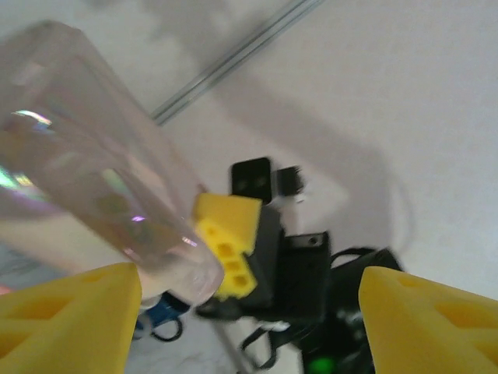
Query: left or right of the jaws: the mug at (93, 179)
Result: left
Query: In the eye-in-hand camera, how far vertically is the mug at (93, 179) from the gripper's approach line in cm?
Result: up by 2.5
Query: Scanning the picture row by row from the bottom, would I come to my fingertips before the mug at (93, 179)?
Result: yes
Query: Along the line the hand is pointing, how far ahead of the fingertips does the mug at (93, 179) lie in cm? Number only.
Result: 1.9
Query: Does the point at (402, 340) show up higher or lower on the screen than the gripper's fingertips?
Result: lower
